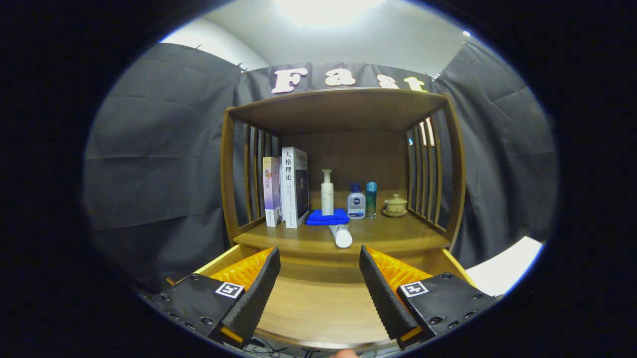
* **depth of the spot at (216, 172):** 33.1 inches
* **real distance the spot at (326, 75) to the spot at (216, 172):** 50.5 inches
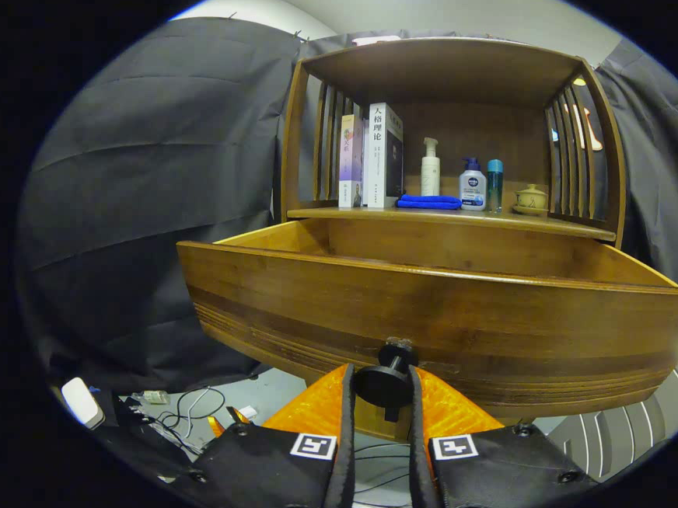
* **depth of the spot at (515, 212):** 19.9 inches
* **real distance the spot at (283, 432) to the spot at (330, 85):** 27.3 inches
